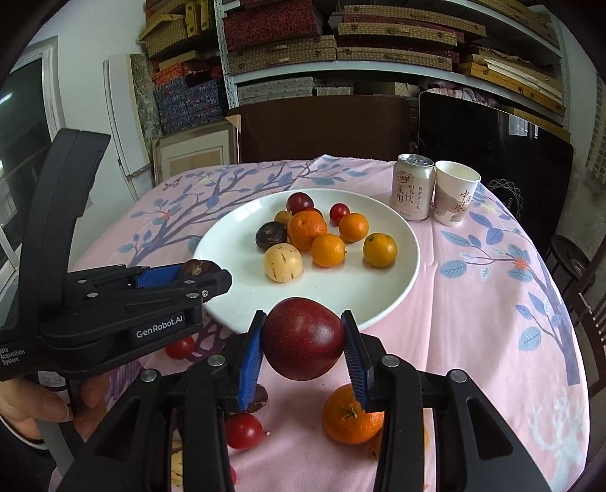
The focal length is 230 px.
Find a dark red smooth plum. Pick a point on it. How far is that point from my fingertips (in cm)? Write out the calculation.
Where the fingertips would meet: pixel (306, 322), depth ≈ 12.9 cm
Dark red smooth plum: pixel (303, 336), depth ≈ 9.5 cm
Forward = object depth - fingertip depth = 9.5 - 12.9 = -3.4 cm
Right of the fingertips ≈ -0.2 cm
Down from the fingertips ≈ -0.3 cm
Straight-line distance = √(forward² + right² + down²) = √((-3.4)² + (-0.2)² + (-0.3)²) = 3.4 cm
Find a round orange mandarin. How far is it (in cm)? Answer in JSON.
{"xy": [350, 418], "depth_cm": 11.7}
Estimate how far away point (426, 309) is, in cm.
20.8
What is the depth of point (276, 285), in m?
0.248
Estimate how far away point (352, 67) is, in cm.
76.4
